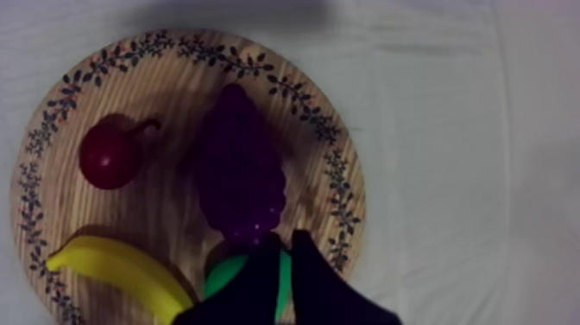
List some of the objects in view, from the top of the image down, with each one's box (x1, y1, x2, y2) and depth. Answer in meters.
1. round wooden board: [11, 29, 365, 325]; 0.236 m
2. purple grape bunch: [194, 84, 286, 245]; 0.219 m
3. red cherry: [79, 119, 161, 189]; 0.194 m
4. yellow banana: [46, 236, 192, 325]; 0.208 m
5. green plastic fruit: [205, 251, 292, 320]; 0.233 m

